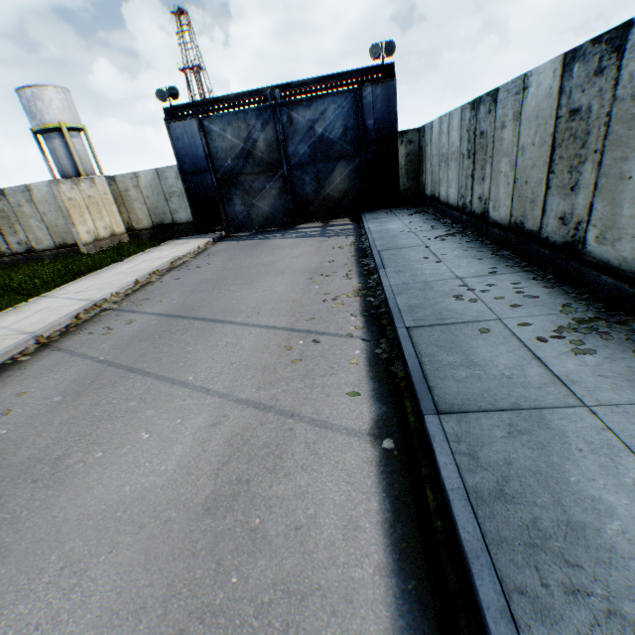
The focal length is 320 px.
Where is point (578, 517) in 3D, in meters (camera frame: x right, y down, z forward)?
(1.76, 1.35, 2.14)

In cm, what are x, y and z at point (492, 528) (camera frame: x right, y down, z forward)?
(119, 143, 216)

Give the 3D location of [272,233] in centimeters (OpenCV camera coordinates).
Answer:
(-226, -419, 1586)

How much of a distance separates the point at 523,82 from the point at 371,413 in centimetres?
702

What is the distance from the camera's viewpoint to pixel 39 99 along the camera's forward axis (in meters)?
28.3

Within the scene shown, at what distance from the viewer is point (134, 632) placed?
209 centimetres

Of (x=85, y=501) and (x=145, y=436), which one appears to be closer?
(x=85, y=501)

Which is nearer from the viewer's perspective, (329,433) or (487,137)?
(329,433)

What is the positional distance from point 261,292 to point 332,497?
19.2 feet

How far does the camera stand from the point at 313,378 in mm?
4344

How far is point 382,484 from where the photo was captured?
2.78 metres

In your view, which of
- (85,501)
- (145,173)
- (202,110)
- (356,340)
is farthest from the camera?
(145,173)

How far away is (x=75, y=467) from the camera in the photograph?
3.48m

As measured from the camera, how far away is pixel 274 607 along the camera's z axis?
210 centimetres

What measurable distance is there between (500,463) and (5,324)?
1069 cm

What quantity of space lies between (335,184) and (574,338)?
14336 mm

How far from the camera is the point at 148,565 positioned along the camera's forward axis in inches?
96.7

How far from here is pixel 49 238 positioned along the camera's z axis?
15.2 meters

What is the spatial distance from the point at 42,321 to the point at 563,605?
33.0 feet

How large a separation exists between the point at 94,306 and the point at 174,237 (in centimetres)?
1062

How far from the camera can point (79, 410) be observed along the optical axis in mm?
4457

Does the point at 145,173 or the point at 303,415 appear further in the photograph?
the point at 145,173

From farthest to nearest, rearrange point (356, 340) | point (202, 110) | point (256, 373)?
1. point (202, 110)
2. point (356, 340)
3. point (256, 373)
